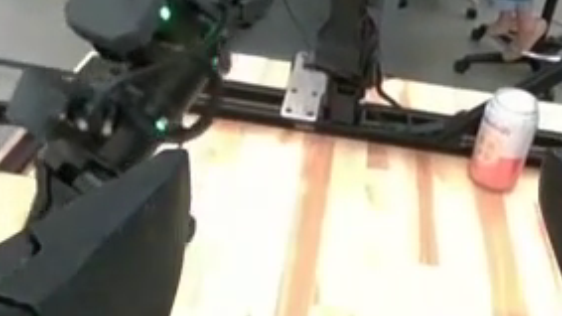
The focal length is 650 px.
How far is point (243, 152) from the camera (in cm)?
85.0
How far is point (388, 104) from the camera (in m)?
0.939
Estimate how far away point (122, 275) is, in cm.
7.7
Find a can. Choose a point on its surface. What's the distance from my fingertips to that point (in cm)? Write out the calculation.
Where the fingertips would meet: at (365, 179), depth ≈ 11.0 cm
Can: at (509, 122), depth ≈ 80.0 cm
Forward = object depth − fingertip depth = 80.0 − 11.0 = 69.0 cm
Right of the fingertips ≈ 24.3 cm
Down from the fingertips ≈ 5.0 cm
Distance = √(forward² + right² + down²) = √(69.0² + 24.3² + 5.0²) = 73.3 cm
